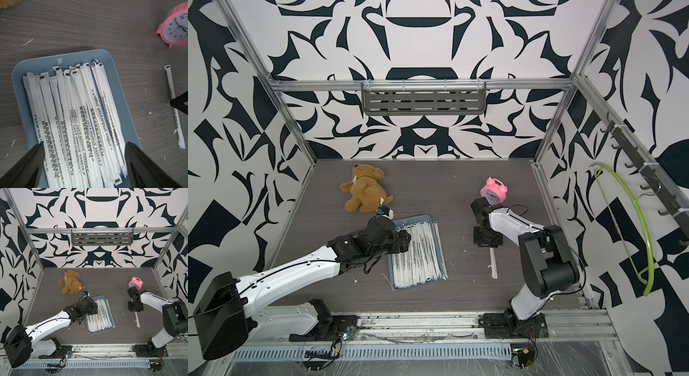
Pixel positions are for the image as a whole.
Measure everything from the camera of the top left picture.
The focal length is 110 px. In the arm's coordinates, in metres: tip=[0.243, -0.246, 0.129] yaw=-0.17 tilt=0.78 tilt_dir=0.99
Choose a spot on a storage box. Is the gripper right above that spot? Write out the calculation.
Storage box: at (115, 84)
Going straight down, the gripper lands at: (60, 133)
Gap right in the picture: about 0.111 m
Gap up in the picture: about 0.093 m
Picture right, in the arm's axes = (cos(yaw), sin(yaw)) = (cos(-0.17), sin(-0.17)) = (0.986, -0.169)
Picture up, in the arm's axes = (-sin(yaw), cos(yaw)) = (0.169, 0.986)
Move = gap right * picture right + gap up * picture up = 0.111 * (0.986, -0.169) + 0.093 * (0.169, 0.986) = (0.125, 0.073) m
Target = tip + move = (0.243, -0.246) + (0.125, 0.073) = (0.368, -0.173) m
Distance to move = sqrt(0.125^2 + 0.073^2) = 0.145 m
Lined up (within 0.02 m)? 0.145 >= 0.02, so no
